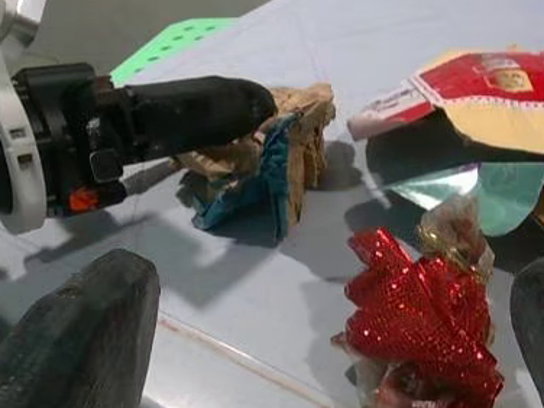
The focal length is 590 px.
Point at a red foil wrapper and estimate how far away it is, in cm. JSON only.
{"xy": [421, 320], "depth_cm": 16.8}
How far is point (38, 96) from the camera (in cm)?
21.6
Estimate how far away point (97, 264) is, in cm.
9.1
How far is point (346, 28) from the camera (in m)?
0.46
